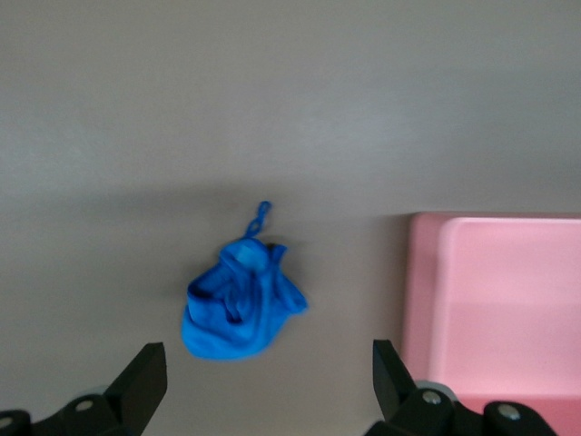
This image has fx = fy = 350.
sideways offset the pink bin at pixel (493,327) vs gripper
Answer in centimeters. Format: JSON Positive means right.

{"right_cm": 23.4}

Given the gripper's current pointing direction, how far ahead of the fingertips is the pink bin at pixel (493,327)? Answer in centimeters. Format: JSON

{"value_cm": 20.9}

